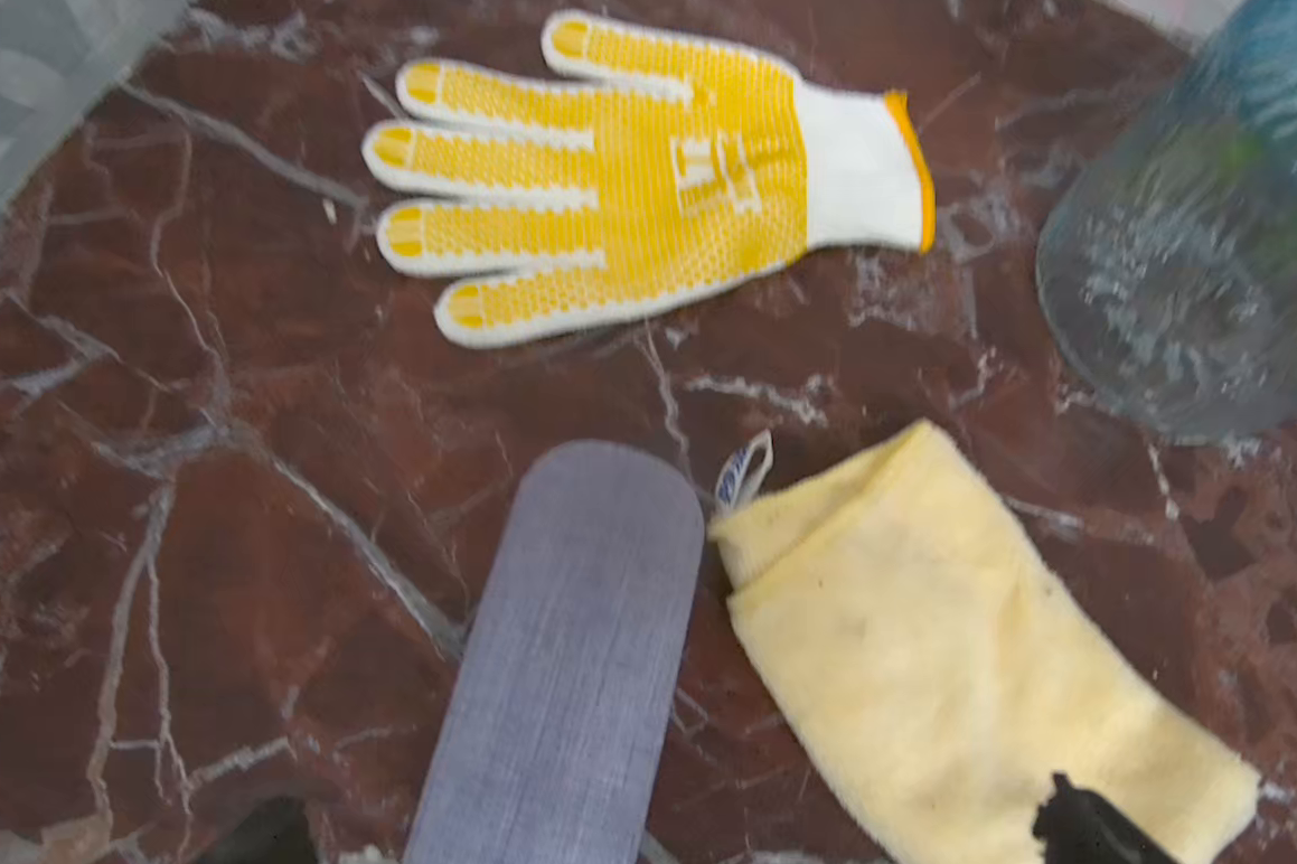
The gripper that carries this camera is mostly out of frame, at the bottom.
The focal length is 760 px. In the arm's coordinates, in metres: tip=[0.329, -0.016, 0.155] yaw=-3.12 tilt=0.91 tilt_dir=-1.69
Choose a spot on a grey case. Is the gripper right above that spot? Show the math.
Grey case: pixel (536, 729)
Spot straight below the gripper: (602, 804)
Gap right in the image ~ -0.018 m
Gap up in the image ~ 0.017 m
Image right, in the arm's axes = (cos(yaw), sin(yaw)) = (cos(-3.12), sin(-3.12)) = (-1.000, -0.022)
Image up, in the arm's axes = (-sin(yaw), cos(yaw)) = (0.022, -1.000)
Move = gap right * image right + gap up * image up = -0.018 * (-1.000, -0.022) + 0.017 * (0.022, -1.000) = (0.018, -0.017) m
New position = tip + move = (0.329, -0.016) + (0.018, -0.017) = (0.347, -0.033) m
Distance to move = sqrt(0.018**2 + (-0.017)**2) = 0.025 m
Lined up (within 0.02 m)? 0.025 >= 0.02, so no
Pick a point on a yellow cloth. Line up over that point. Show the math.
Yellow cloth: pixel (943, 646)
Spot straight below the gripper: (602, 804)
Gap right in the image ~ 0.103 m
Gap up in the image ~ 0.040 m
Image right, in the arm's axes = (cos(yaw), sin(yaw)) = (cos(-3.12), sin(-3.12)) = (-1.000, -0.022)
Image up, in the arm's axes = (-sin(yaw), cos(yaw)) = (0.022, -1.000)
Move = gap right * image right + gap up * image up = 0.103 * (-1.000, -0.022) + 0.040 * (0.022, -1.000) = (-0.102, -0.042) m
New position = tip + move = (0.329, -0.016) + (-0.102, -0.042) = (0.227, -0.058) m
Distance to move = sqrt((-0.102)**2 + (-0.042)**2) = 0.110 m
Lined up to begin with (within 0.02 m)? 0.110 >= 0.02, so no
